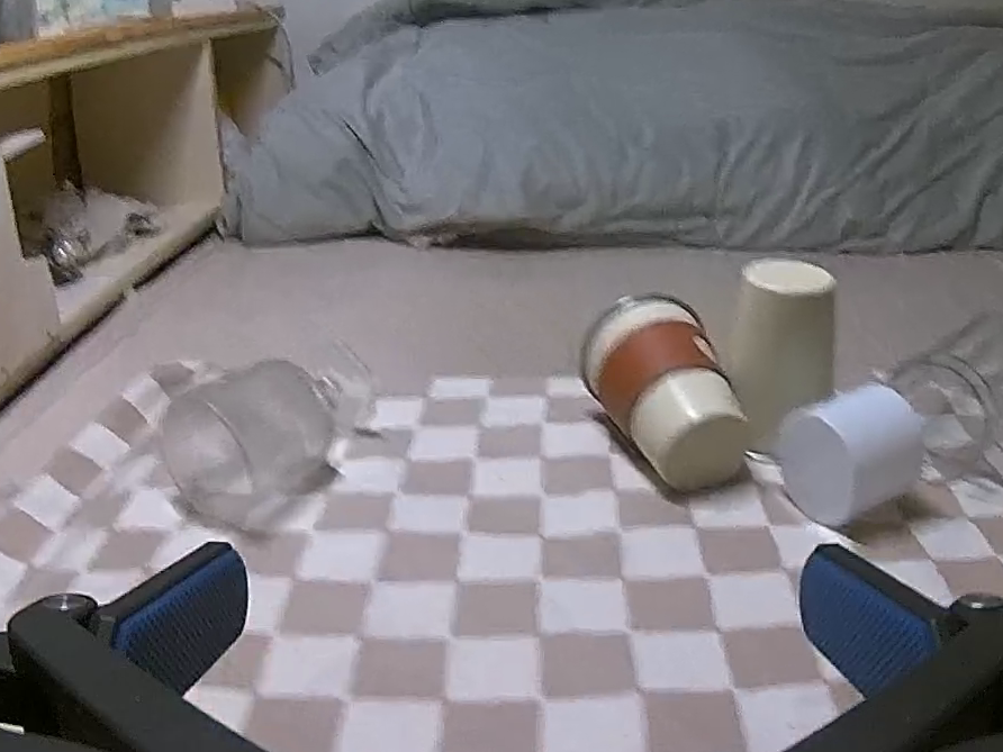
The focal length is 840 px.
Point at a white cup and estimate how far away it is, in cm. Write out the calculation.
Position in the image: (784, 328)
Edge pixels: (724, 355), (833, 355)
Size in the image = 833 − 724 = 109 px
True size ≈ 6.6 cm
Depth = focal length × true size / size in the image = 840 × 6.6 / 109 = 50.9 cm
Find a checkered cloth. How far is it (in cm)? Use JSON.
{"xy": [490, 603], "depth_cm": 37.9}
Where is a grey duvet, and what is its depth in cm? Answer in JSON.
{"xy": [471, 110], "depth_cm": 110.2}
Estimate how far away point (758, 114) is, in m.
1.118
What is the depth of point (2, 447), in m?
0.583
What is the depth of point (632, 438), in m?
0.476
